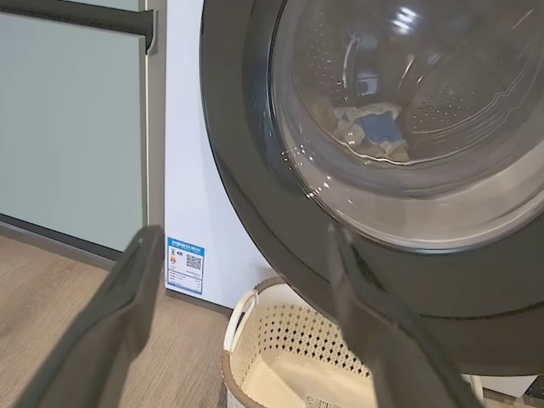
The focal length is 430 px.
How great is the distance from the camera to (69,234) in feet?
2.654

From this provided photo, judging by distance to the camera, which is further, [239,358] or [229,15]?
[239,358]

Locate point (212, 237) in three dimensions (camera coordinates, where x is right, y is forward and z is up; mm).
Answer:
(-93, 658, -52)

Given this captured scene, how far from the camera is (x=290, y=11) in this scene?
1.487 feet

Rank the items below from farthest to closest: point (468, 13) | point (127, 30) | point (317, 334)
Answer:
point (317, 334), point (127, 30), point (468, 13)

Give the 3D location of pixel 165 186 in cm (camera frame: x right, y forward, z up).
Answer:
(-16.0, 62.8, 2.6)

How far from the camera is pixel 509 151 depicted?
1.523 feet

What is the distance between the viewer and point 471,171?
493 millimetres

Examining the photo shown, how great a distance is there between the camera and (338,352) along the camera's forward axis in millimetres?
684

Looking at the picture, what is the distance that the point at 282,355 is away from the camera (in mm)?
691

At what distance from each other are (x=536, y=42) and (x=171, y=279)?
62.6cm

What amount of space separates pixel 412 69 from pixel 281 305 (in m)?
0.383

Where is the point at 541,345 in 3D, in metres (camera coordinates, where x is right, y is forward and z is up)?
(0.191, 0.313, -0.100)

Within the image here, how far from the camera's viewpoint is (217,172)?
0.587 meters

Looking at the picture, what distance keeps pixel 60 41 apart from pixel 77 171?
0.210 metres

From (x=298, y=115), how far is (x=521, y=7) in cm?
25.4

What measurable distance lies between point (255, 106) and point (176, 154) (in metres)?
0.152

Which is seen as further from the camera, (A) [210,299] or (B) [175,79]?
(A) [210,299]

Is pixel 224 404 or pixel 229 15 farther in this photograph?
pixel 224 404

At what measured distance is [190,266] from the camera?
2.329ft

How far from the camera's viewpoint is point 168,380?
0.653 m

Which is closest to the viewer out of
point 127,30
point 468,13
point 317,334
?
point 468,13

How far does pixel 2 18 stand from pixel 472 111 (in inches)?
24.91
